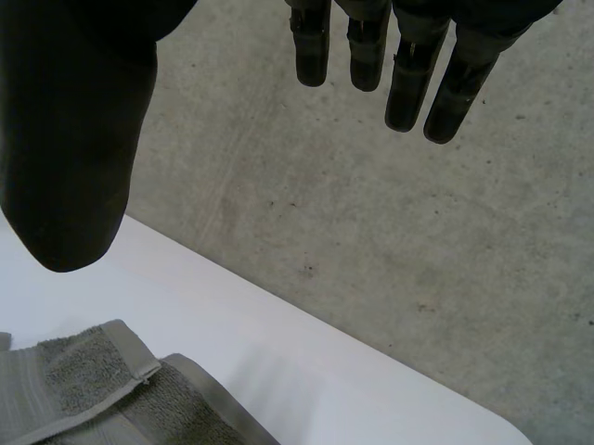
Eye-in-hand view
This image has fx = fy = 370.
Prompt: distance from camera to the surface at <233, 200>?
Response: Maybe 67.6 cm.

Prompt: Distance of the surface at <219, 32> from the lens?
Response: Roughly 63.9 cm from the viewpoint.

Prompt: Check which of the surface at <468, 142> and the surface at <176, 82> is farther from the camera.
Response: My answer is the surface at <176, 82>.

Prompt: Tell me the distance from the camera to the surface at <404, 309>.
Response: Roughly 63.1 cm.

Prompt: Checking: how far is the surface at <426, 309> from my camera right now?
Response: I'd say 62.3 cm.

